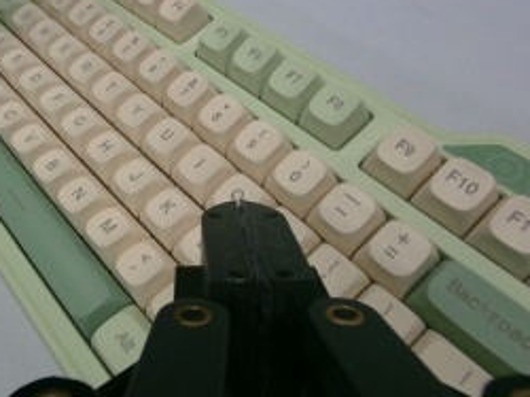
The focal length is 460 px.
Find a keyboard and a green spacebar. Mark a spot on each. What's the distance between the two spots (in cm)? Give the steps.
Keyboard: at (111, 109), depth: about 18.4 cm
Green spacebar: at (92, 296), depth: about 14.5 cm
Difference in the image plane: about 6.7 cm
Depth difference = 18.4 - 14.5 = 3.9 cm
Distance = sqrt(difference in the image plane^2 + depth difference^2) = sqrt(6.7^2 + 3.9^2) = 7.8 cm
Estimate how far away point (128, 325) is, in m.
0.138
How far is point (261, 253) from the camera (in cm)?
8.3
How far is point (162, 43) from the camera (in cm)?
20.1
